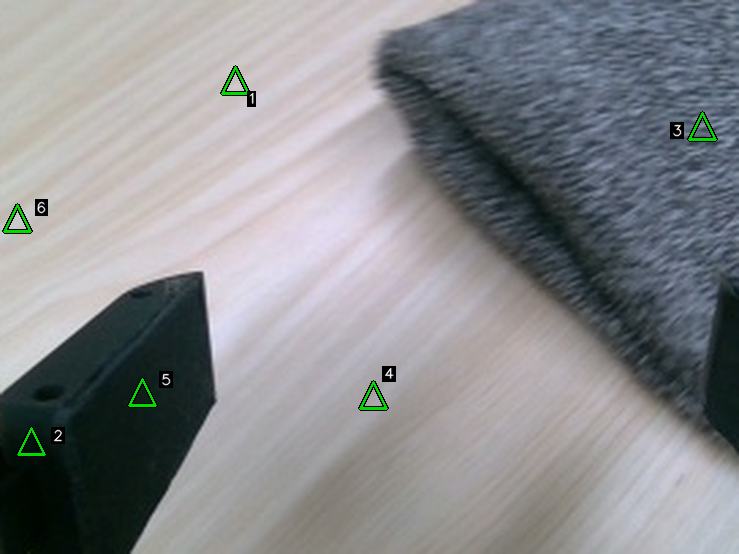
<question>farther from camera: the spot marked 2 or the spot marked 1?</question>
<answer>The spot marked 1.</answer>
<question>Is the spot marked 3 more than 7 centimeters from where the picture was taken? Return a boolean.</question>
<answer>True</answer>
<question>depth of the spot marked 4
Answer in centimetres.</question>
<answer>13.8 centimeters.</answer>
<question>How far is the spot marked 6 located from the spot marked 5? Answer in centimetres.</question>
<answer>11.6 centimeters.</answer>
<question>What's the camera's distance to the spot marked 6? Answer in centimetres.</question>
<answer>16.7 centimeters.</answer>
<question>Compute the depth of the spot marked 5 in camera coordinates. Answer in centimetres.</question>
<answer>7.8 centimeters.</answer>
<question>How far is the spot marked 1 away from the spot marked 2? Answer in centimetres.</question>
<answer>14.6 centimeters.</answer>
